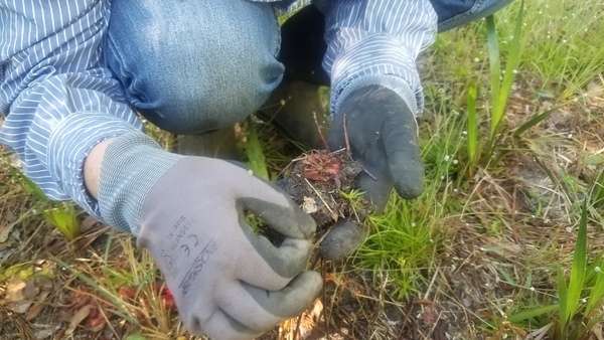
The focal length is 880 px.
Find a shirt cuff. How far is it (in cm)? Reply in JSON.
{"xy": [78, 150], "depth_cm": 84.8}
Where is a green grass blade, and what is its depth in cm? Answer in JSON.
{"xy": [493, 70], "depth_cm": 105.4}
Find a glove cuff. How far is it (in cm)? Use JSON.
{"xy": [130, 178], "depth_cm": 81.7}
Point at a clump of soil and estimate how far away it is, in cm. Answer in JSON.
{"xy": [328, 199], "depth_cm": 90.3}
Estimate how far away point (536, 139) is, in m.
1.149
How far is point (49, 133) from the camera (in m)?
0.872
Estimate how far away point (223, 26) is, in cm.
98.3
